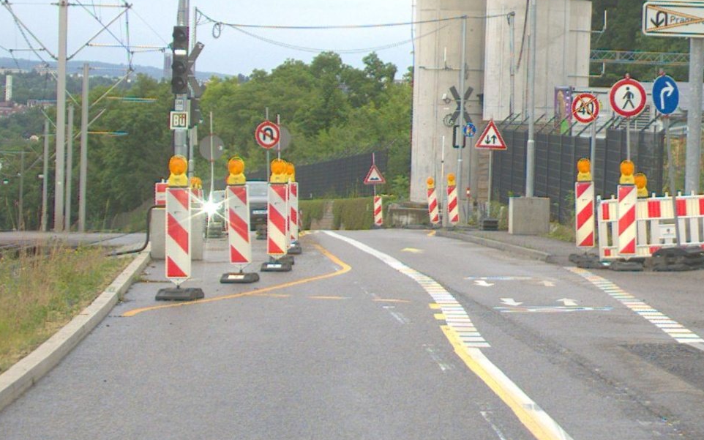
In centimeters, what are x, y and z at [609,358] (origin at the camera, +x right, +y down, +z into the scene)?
(216, 115, 2095)

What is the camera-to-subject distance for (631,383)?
61.2ft

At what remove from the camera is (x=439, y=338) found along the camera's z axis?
23.5 metres

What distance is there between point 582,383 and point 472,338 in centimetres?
497

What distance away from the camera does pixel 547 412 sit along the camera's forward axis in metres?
16.3

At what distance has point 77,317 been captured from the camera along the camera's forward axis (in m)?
23.7

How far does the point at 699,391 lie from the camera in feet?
58.8

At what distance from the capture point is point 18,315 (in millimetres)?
21819

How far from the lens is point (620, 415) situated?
1614 cm

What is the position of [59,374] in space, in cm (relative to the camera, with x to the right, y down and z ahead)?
(-207, 109, 1790)

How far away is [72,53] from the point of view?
79.5m

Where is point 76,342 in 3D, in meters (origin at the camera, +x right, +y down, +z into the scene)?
(-2.27, 1.01, 20.85)

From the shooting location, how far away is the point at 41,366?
1911 cm

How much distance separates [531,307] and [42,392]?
1258cm
